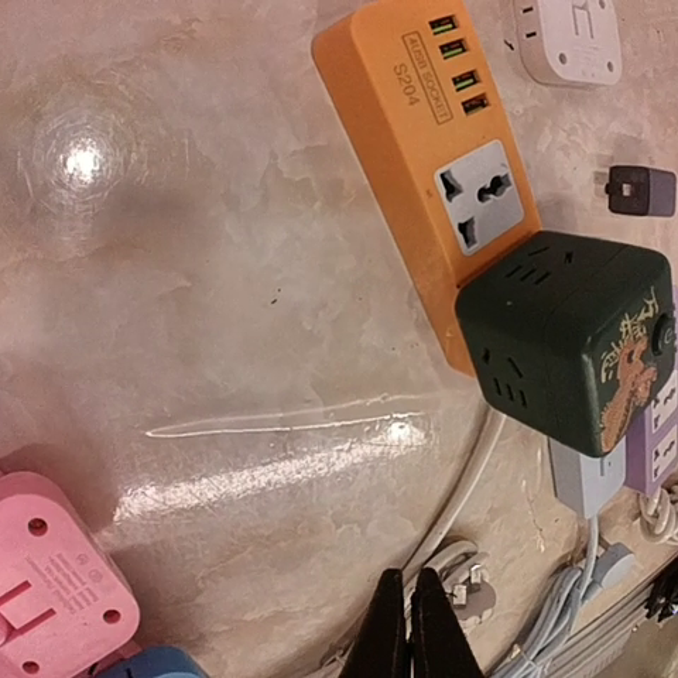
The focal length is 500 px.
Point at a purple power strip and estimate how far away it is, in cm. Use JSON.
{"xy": [653, 437], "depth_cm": 30.1}
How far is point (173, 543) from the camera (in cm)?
17.3
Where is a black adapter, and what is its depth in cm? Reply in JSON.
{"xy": [568, 317], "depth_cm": 13.9}
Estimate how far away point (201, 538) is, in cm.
18.0
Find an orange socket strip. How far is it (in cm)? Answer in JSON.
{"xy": [403, 67], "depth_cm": 14.5}
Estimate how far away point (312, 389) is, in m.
0.192
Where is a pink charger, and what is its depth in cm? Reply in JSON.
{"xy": [41, 606], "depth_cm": 10.6}
